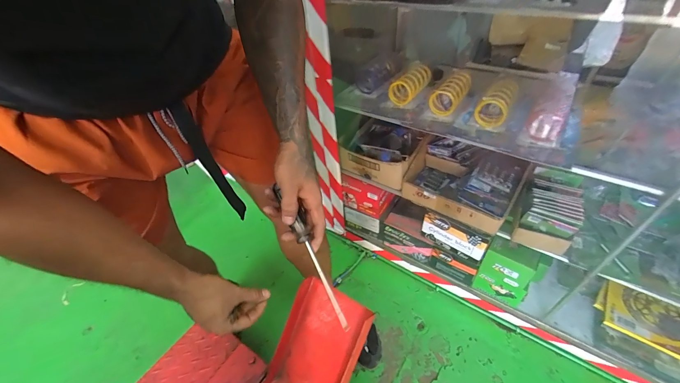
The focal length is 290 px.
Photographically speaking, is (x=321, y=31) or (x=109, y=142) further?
(x=321, y=31)

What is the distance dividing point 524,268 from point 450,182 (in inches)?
10.65

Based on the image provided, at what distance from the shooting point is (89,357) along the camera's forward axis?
867 millimetres

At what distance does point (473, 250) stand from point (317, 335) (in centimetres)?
44.3

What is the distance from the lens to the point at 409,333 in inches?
33.24

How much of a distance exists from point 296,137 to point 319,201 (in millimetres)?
100

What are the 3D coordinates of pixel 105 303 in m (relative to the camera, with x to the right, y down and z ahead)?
(-0.807, 0.385, 0.988)

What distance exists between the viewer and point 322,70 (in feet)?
2.19

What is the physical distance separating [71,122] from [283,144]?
0.29m

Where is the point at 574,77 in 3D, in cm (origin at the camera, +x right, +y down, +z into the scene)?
(125.2, -60.8, 153.0)

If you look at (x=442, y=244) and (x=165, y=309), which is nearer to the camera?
(x=442, y=244)

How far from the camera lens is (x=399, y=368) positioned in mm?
771

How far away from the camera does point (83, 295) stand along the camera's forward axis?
1016mm

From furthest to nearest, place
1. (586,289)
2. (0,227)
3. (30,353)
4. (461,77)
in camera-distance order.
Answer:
(30,353) > (586,289) > (461,77) > (0,227)

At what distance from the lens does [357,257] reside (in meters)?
1.04

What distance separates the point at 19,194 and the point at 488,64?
1.73 meters

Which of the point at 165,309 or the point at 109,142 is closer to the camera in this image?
the point at 109,142

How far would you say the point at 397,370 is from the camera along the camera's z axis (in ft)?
2.52

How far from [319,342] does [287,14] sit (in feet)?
2.01

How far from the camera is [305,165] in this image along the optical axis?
16.43 inches

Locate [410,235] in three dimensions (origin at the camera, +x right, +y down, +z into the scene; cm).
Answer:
(21.3, 13.1, 86.1)

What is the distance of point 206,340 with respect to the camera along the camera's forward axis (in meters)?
0.74

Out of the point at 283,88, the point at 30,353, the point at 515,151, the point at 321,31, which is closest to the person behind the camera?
the point at 283,88
